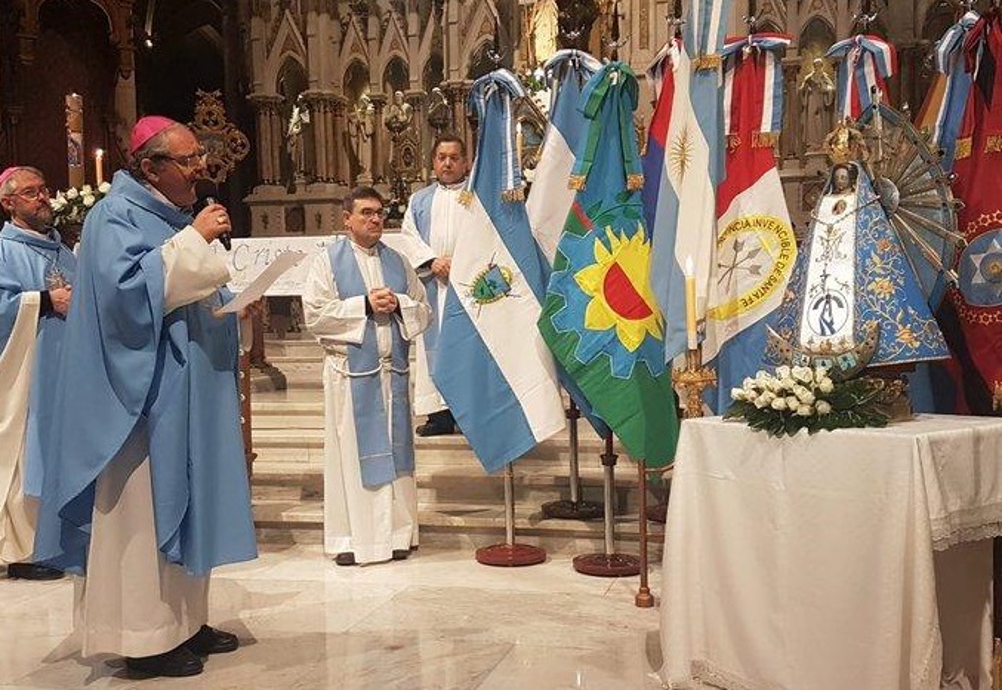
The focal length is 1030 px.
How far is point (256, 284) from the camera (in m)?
3.475
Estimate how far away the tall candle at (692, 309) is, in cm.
321.5
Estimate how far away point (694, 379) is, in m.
3.273
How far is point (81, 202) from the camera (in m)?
5.672
